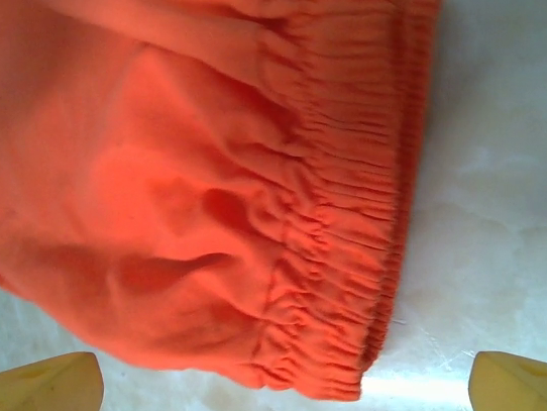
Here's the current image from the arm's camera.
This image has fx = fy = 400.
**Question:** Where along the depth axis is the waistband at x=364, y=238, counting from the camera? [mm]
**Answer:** approx. 128 mm

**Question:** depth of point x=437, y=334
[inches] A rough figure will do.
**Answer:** approx. 6 in

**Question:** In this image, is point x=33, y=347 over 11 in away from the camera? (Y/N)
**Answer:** Y

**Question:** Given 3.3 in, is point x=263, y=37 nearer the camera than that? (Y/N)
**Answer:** N

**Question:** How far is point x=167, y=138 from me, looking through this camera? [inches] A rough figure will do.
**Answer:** approx. 7 in

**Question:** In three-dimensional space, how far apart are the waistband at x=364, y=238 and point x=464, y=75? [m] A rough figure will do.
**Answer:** approx. 0.07 m

